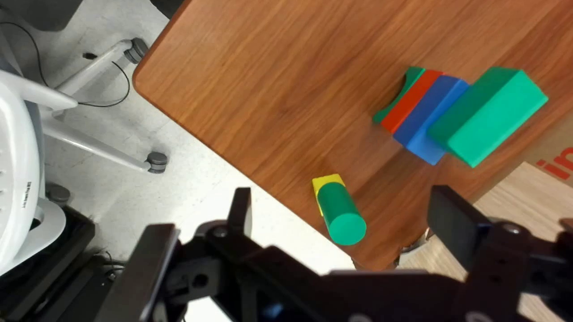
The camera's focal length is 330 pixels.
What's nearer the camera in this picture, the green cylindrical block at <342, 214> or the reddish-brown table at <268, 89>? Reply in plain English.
The green cylindrical block is in front.

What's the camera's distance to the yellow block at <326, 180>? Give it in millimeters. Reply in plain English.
Looks like 325mm.

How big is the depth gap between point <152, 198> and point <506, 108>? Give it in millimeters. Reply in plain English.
Around 940mm, I think.

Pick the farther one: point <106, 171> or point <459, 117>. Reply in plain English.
Looks like point <106, 171>.

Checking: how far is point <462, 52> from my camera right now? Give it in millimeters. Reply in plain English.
That's 301mm.

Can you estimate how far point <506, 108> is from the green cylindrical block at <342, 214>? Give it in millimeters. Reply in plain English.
They're about 126mm apart.

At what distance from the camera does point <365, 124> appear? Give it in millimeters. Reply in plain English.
318mm or so.

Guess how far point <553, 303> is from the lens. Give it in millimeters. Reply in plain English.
Somewhere near 113mm.

